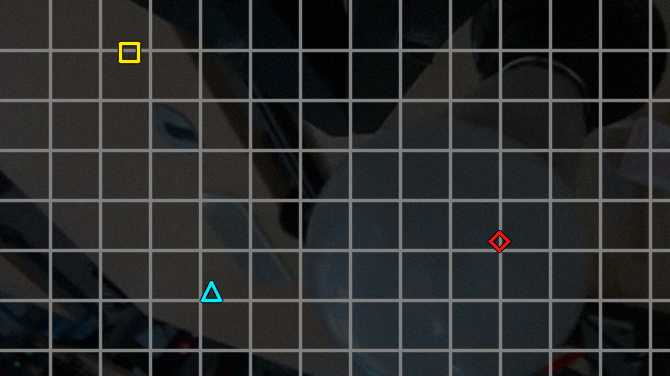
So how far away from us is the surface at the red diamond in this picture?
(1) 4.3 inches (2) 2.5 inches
(1) 4.3 inches
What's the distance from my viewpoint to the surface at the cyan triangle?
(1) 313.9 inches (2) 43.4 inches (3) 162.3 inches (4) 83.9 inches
(2) 43.4 inches
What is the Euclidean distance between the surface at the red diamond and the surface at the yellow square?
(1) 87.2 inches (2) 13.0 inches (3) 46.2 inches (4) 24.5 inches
(4) 24.5 inches
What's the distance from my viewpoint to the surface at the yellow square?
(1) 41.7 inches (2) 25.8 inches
(2) 25.8 inches
